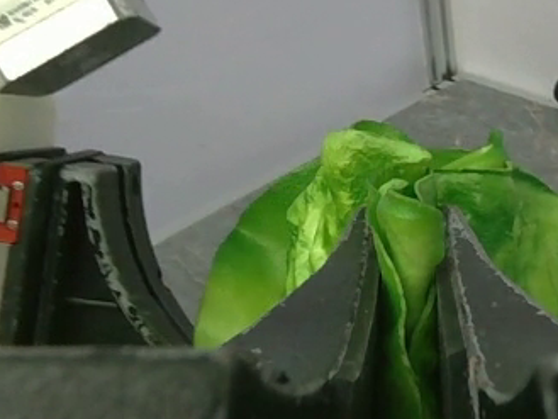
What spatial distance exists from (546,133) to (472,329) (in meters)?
0.739

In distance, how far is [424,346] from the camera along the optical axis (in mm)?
108

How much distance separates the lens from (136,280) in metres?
0.228

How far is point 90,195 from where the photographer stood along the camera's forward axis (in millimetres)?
216

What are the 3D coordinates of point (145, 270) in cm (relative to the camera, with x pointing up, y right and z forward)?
(-1.8, -3.9, 23.9)

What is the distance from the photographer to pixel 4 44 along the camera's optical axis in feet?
0.672

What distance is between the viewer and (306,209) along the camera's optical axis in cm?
16.3

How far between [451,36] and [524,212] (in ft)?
2.779

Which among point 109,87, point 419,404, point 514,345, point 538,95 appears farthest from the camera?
point 538,95

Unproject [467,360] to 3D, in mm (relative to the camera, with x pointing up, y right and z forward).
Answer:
(-16, 19, 75)

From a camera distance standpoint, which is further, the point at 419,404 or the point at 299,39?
the point at 299,39

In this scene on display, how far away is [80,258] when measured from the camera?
0.724ft

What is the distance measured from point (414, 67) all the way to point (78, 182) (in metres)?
0.812

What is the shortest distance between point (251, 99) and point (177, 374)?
82.4 centimetres

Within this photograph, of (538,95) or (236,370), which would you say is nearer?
(236,370)

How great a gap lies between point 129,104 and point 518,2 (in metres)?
0.453

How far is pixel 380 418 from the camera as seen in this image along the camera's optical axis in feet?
0.338

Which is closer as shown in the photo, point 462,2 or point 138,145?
point 138,145

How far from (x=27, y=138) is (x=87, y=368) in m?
0.199

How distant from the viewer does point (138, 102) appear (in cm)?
77.7

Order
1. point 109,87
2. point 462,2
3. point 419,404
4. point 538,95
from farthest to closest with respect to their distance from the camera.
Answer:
point 462,2
point 538,95
point 109,87
point 419,404

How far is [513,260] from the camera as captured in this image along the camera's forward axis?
0.478 feet

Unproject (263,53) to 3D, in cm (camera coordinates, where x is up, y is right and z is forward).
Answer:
(17.7, -1.5, 83.4)
